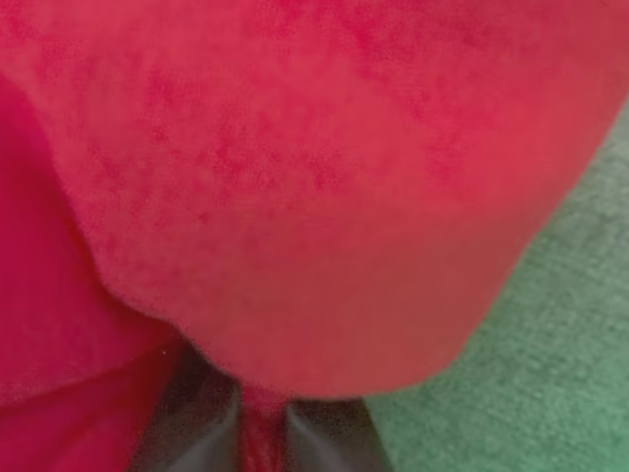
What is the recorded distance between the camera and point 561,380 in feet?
0.280

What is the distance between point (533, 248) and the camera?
8.3 centimetres

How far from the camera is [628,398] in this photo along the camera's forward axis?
85mm

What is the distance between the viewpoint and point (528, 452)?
87 millimetres

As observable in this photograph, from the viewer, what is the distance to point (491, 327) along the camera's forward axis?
85mm

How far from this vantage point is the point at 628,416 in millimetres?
85

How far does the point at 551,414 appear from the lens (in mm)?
86

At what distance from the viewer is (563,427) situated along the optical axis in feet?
0.282
